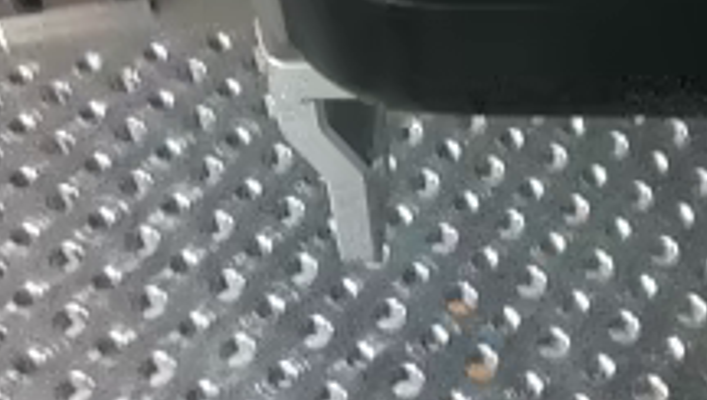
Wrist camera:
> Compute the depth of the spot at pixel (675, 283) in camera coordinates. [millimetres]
267
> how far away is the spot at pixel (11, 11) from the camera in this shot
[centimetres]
33.1
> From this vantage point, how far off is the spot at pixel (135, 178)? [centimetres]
29.9
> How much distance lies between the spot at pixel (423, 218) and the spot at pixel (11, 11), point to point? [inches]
5.9
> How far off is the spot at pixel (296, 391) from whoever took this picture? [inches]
10.1
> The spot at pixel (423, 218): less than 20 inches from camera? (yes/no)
Yes
